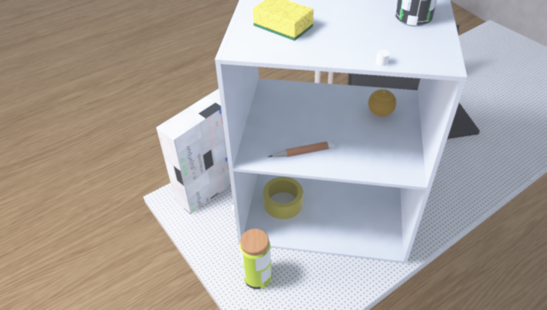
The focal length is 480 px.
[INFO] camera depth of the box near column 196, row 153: 1.12 meters
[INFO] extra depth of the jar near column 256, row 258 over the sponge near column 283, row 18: 0.18 meters
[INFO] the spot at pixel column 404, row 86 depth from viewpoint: 1.53 meters
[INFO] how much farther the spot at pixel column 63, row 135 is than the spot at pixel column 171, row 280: 0.61 meters
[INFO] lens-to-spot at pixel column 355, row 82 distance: 1.49 meters
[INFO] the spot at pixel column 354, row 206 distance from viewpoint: 1.23 meters
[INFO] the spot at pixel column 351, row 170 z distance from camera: 0.96 meters
